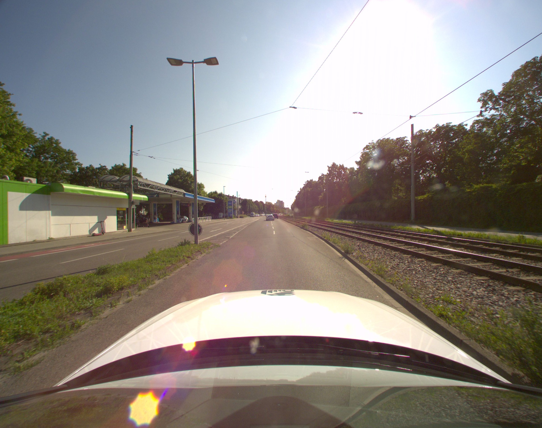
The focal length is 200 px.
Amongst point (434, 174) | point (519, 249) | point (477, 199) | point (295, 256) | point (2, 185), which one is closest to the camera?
point (295, 256)

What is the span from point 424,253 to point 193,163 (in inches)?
403

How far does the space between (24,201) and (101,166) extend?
43.0 meters

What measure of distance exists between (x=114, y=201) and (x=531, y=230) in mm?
31993

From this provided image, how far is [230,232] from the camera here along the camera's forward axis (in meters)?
17.2

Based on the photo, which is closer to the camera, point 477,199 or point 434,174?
point 477,199

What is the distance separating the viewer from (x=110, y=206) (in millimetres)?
19714

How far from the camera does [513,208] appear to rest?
12.9 meters

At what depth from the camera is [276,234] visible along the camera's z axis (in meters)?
15.2

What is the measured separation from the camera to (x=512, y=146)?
801 inches

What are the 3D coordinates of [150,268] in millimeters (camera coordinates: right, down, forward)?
(-3134, 1387, 5111)

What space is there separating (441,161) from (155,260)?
3667 centimetres

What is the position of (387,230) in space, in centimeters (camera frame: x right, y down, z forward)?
(917, 139, 1656)

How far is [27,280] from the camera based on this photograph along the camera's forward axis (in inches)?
200

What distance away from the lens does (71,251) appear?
985cm

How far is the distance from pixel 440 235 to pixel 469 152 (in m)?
13.2

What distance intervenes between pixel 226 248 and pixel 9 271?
6.68 metres

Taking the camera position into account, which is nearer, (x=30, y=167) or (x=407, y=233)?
(x=407, y=233)

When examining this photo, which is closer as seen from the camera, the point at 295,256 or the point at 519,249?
the point at 295,256

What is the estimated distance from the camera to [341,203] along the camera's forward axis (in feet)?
171

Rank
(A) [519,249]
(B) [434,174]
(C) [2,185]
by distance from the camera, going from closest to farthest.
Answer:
(A) [519,249], (C) [2,185], (B) [434,174]

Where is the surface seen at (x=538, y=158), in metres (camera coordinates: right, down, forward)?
(24.90, -5.11, 19.17)

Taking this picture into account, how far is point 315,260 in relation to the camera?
6.51m
